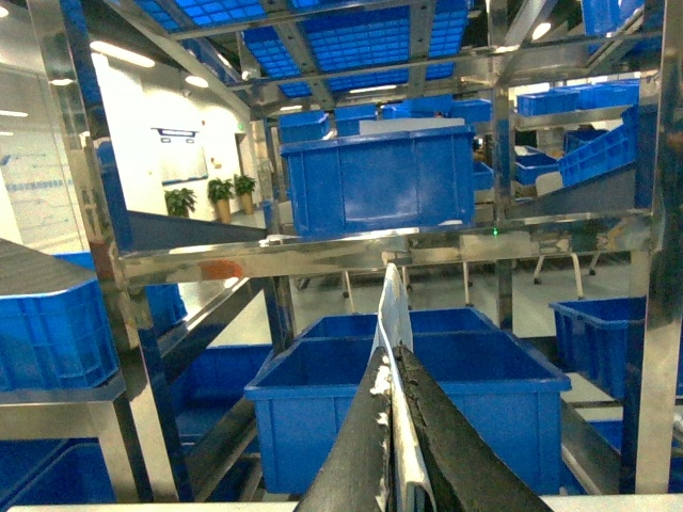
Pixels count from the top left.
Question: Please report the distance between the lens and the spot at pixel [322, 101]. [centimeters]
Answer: 109.1 cm.

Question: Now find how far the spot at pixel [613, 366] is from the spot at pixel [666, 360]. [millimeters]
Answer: 521 mm.

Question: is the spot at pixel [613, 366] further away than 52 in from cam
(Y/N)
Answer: N.

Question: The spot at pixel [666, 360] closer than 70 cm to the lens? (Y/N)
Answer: Y.

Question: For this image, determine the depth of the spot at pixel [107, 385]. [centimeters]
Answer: 63.7 cm.

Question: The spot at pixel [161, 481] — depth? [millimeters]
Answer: 607 mm.

